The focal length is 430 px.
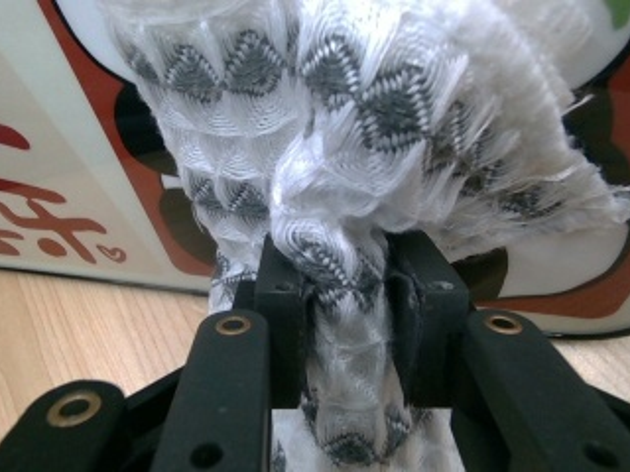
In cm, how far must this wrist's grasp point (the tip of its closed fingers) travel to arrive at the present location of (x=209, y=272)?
6.3

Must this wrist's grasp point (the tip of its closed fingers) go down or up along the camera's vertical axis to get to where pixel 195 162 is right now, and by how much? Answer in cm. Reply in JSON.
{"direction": "up", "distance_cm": 2.2}

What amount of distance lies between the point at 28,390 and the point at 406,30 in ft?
0.677

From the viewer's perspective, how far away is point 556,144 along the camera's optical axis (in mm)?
70

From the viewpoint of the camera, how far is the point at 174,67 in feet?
0.244

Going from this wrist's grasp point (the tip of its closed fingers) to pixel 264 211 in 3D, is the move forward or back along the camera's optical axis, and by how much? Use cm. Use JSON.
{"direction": "back", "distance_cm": 2.3}

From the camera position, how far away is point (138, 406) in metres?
0.062

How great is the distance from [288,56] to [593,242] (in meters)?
0.067

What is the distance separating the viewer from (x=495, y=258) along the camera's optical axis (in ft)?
0.301

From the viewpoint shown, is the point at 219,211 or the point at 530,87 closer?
the point at 530,87

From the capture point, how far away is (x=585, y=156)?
71 mm

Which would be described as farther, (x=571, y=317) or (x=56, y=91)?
(x=571, y=317)

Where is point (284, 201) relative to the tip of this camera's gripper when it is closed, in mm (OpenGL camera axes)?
(-12, 13, 36)

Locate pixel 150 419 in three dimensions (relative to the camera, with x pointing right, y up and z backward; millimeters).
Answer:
(-25, -28, -64)

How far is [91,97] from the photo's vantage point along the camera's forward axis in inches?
4.03

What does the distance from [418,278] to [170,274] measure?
116 millimetres

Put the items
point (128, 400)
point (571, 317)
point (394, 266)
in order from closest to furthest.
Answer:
point (128, 400), point (394, 266), point (571, 317)

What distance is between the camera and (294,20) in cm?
6.8

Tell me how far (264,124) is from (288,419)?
0.060 m

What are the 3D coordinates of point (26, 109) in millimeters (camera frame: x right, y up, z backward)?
(-77, 34, -111)

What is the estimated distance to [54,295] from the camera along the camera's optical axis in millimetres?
198

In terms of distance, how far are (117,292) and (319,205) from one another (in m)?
0.148

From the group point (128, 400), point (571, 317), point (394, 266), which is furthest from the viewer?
point (571, 317)

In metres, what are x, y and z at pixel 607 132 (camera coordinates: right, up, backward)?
(0.049, 0.017, -0.073)

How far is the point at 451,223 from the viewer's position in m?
0.087

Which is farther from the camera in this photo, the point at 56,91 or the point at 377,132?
the point at 56,91

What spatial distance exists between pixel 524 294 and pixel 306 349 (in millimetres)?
55
